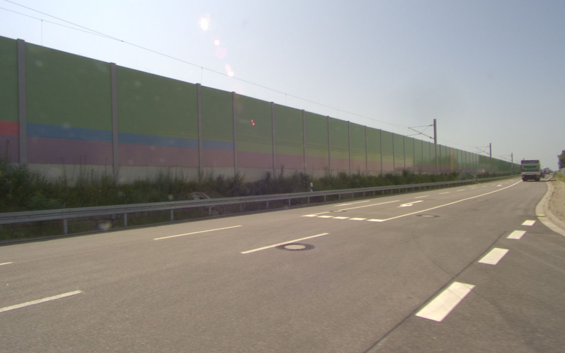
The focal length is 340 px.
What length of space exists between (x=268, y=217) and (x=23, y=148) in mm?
9786

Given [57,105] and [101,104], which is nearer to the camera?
[57,105]

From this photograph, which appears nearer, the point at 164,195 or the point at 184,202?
the point at 184,202

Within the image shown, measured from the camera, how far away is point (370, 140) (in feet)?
121

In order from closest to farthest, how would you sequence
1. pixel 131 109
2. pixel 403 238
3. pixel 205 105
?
pixel 403 238, pixel 131 109, pixel 205 105

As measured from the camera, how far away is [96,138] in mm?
14829

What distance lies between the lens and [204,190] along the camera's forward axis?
1832 cm

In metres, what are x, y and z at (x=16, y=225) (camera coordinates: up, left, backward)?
(-1.56, 8.91, -11.13)

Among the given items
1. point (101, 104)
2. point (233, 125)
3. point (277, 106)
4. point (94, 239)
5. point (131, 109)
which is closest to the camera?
point (94, 239)

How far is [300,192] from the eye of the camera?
24.3m

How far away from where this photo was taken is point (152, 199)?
1556cm

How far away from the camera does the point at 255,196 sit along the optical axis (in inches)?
707

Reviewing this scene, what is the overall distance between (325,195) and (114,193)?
13.5 meters

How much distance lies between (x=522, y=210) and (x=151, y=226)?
16.0 meters

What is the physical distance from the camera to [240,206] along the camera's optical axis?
17218mm

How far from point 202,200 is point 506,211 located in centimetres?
1364

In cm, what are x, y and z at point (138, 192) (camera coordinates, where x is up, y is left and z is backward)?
(-71, 665, -1554)

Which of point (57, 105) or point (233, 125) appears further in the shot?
point (233, 125)

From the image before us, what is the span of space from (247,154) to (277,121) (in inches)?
156

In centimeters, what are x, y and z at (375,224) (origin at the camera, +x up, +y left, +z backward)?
(-145, -293, -1077)

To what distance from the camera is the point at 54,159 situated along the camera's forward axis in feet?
44.4

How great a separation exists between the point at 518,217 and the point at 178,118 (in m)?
16.0

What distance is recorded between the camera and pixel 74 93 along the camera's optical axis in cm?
1418
